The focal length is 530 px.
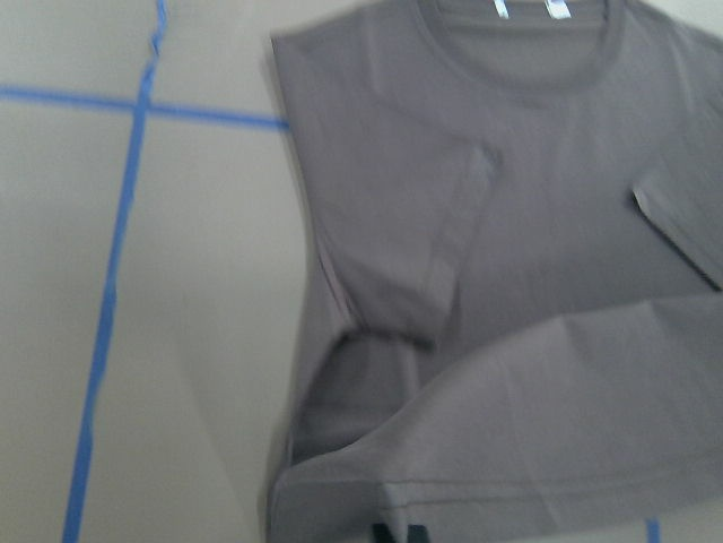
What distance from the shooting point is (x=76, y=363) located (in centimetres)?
35.3

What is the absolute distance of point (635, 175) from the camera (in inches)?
16.97

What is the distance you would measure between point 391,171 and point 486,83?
0.119 metres

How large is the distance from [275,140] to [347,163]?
5.9 cm

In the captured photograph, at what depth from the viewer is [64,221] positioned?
0.372 meters

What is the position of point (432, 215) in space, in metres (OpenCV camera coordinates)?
(0.052, -0.044, 0.390)

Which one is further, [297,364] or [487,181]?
[487,181]

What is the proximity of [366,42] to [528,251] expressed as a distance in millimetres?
212

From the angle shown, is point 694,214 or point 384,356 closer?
point 384,356

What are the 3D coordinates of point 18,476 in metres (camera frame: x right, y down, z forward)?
(-0.219, 0.129, 0.334)

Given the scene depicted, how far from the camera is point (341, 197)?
393mm

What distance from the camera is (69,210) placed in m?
0.374

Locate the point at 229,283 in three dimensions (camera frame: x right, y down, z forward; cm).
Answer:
(-9.5, 0.6, 37.9)

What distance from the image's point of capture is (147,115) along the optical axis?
0.397 m

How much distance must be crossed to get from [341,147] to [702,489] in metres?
0.342

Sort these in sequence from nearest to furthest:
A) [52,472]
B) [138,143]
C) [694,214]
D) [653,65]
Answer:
[52,472], [138,143], [694,214], [653,65]

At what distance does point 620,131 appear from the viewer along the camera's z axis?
1.443 feet

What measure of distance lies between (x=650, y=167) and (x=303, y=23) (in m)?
0.310

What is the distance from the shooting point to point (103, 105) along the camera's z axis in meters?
0.393

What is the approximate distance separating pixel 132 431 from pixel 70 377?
5.5 cm

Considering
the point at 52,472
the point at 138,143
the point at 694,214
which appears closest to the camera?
the point at 52,472

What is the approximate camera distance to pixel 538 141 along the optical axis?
1.395ft

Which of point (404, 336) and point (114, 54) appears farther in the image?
point (114, 54)
